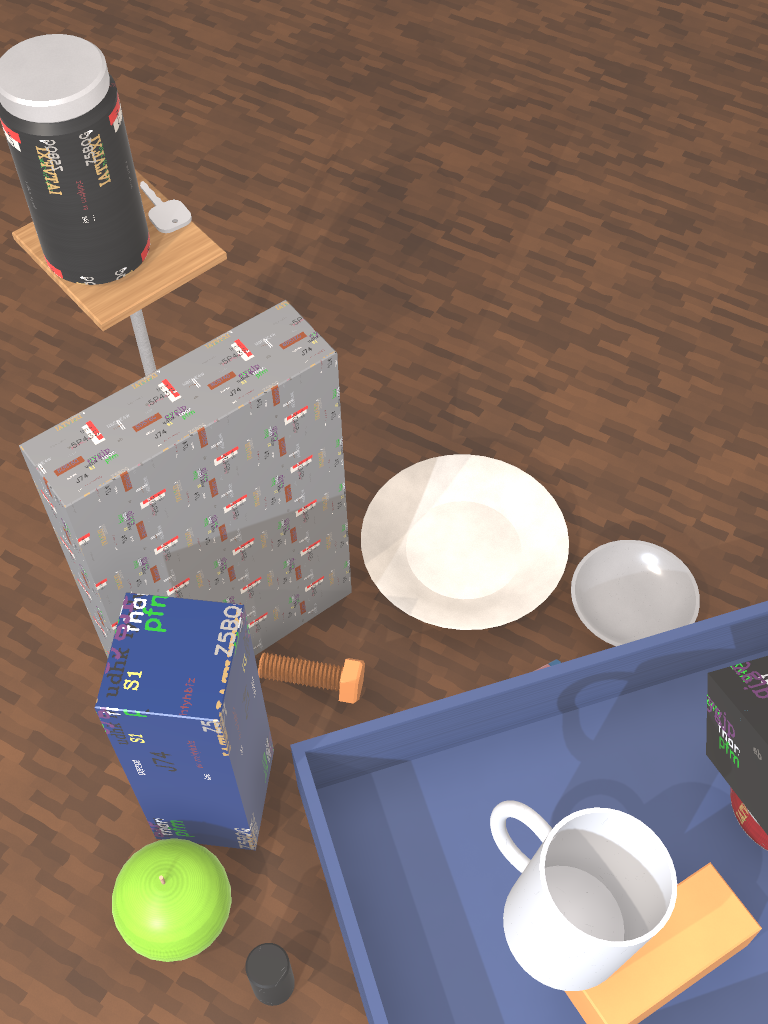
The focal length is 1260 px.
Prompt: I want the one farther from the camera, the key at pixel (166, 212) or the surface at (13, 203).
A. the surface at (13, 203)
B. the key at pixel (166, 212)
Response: A

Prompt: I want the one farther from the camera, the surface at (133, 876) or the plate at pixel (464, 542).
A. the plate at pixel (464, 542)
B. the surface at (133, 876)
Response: A

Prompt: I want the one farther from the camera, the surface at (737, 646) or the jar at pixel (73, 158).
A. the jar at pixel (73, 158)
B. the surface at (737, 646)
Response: B

